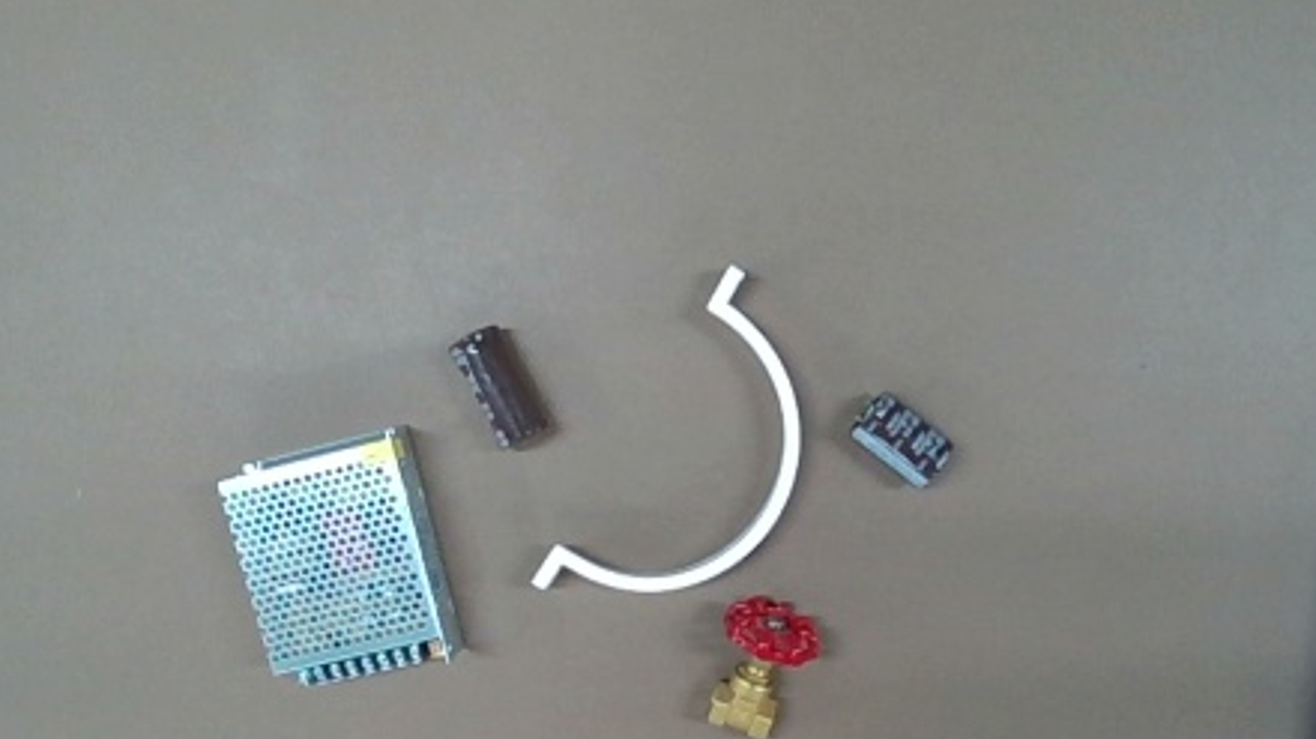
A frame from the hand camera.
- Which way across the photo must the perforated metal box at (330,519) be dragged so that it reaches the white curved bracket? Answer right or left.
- right
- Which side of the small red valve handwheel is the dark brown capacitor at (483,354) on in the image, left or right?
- left
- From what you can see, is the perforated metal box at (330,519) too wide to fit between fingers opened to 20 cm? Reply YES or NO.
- NO
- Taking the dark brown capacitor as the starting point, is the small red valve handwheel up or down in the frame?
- down
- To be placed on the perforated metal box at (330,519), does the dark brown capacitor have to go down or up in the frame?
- down
